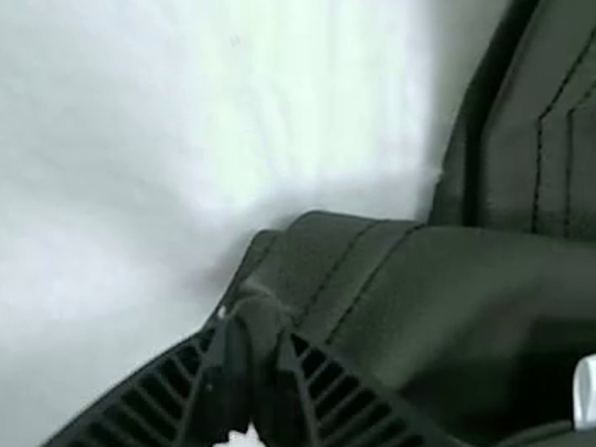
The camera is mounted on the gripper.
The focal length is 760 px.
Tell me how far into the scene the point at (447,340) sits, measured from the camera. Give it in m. approximately 0.146 m
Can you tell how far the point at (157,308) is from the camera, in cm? approximately 15.8 cm
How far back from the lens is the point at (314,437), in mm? approximately 99 mm
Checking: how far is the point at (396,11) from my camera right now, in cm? approximately 13.5 cm
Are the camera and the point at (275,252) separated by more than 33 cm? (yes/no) no
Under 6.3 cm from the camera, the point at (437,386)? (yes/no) no
